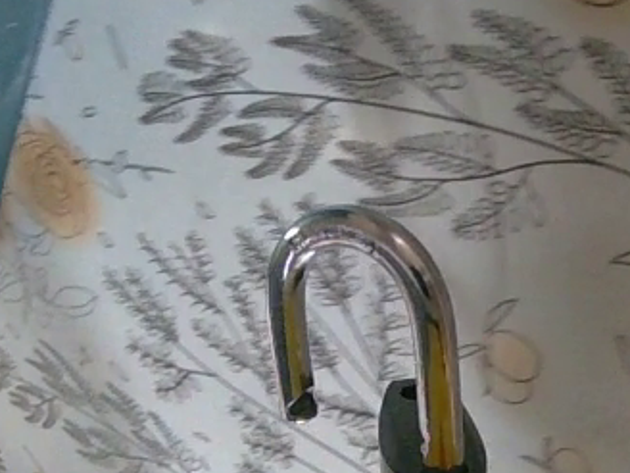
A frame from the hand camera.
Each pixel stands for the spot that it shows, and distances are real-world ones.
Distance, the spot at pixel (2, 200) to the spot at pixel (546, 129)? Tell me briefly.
Estimated: 15.3 cm.
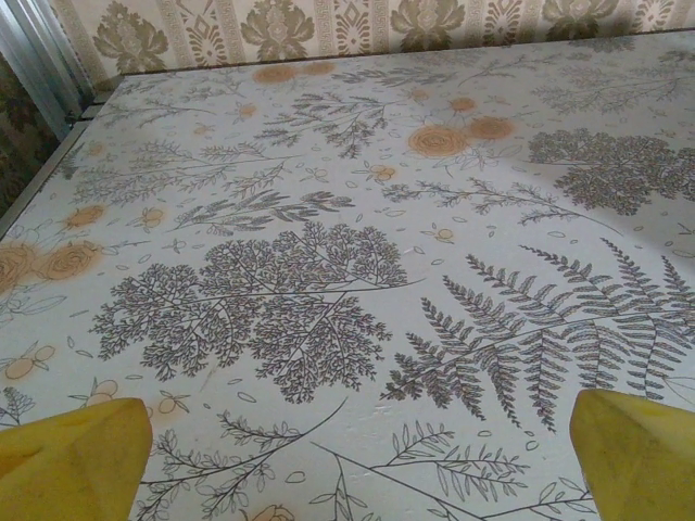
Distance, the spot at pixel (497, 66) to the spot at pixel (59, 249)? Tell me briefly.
Estimated: 36.3 cm.
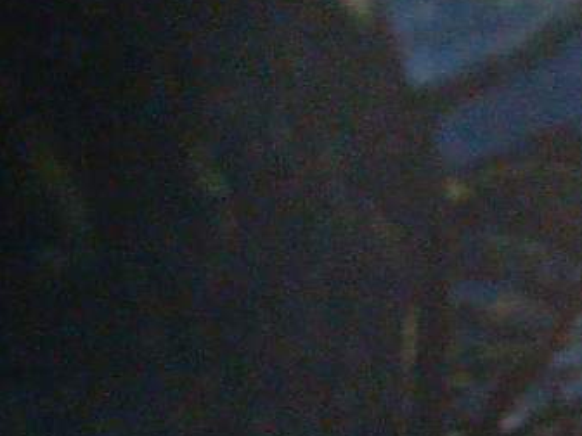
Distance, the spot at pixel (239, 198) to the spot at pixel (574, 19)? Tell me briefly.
Estimated: 2.9 cm.
